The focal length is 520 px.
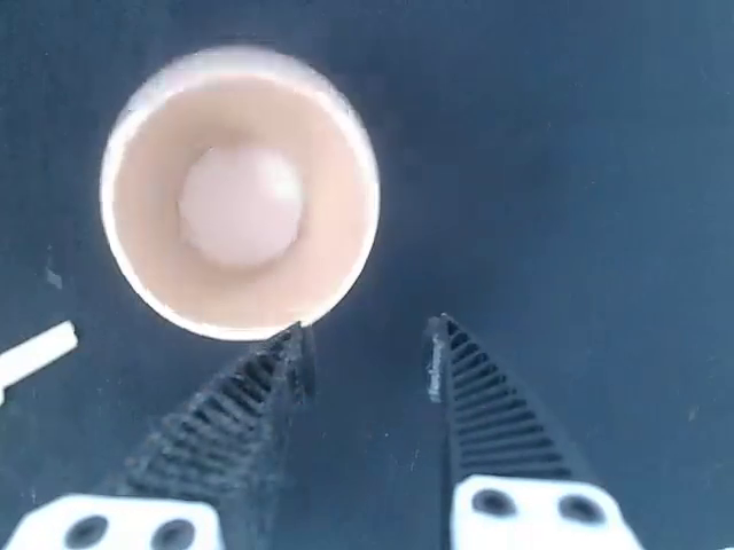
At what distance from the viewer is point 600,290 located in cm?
30.8

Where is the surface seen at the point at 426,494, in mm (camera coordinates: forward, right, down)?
(291, 37, 127)

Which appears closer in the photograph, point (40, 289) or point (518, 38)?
point (40, 289)

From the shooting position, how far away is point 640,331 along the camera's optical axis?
12.49 inches

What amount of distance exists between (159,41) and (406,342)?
0.627 feet

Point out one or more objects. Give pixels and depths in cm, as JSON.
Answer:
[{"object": "paper cup", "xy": [240, 189], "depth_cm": 24.8}]

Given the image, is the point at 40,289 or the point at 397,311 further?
the point at 397,311

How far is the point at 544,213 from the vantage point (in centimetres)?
29.6

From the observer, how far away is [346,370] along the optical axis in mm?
275

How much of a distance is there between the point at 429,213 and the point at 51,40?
19.5cm

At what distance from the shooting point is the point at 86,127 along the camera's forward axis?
0.238 m

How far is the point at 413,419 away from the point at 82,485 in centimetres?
16.7

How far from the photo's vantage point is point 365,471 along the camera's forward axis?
28.2 centimetres

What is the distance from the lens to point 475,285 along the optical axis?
289 mm

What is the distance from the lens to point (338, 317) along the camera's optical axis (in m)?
0.272

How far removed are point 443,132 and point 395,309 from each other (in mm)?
98

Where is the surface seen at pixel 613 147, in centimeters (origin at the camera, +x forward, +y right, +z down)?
(30.3, 14.6, -7.0)

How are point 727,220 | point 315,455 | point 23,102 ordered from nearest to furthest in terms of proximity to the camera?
point 23,102 → point 315,455 → point 727,220
